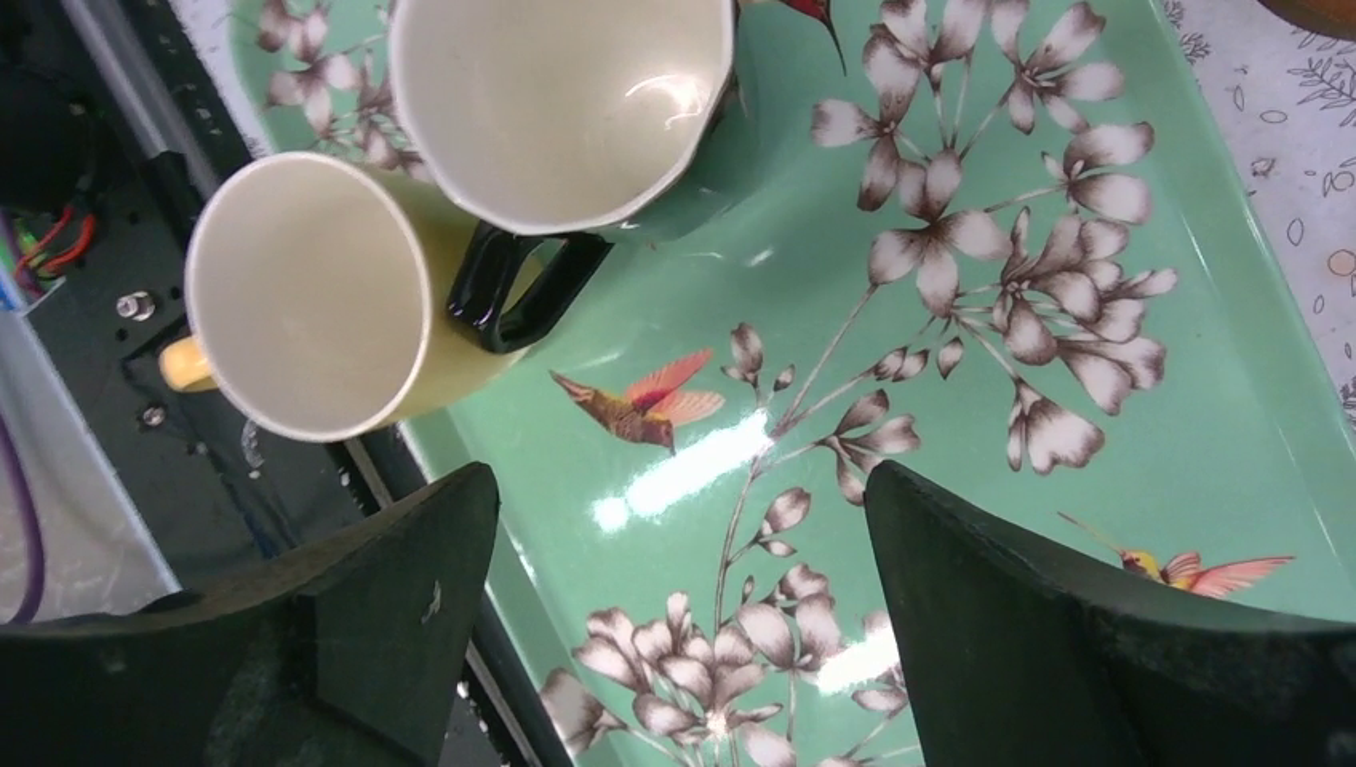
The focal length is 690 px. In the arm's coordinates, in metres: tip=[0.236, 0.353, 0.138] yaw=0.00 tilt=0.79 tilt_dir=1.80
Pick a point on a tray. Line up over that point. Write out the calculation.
Tray: at (1104, 398)
Spot straight below the gripper: (758, 404)
Error right in the picture ≈ 0.123 m
Error up in the picture ≈ 0.004 m
Picture right, in the arm's axes = (cos(yaw), sin(yaw)) = (cos(0.00), sin(0.00)) = (1.000, 0.000)
Picture up, in the arm's axes = (-sin(yaw), cos(yaw)) = (0.000, 1.000)
Move = error right × picture right + error up × picture up = 0.123 × (1.000, 0.000) + 0.004 × (0.000, 1.000) = (0.123, 0.004) m
Target = tip + move = (0.236, 0.353) + (0.123, 0.004) = (0.359, 0.357) m
Distance to move = √(0.123² + 0.004²) = 0.123 m
Already lined up (within 0.02 m)? 0.123 ≥ 0.02, so no
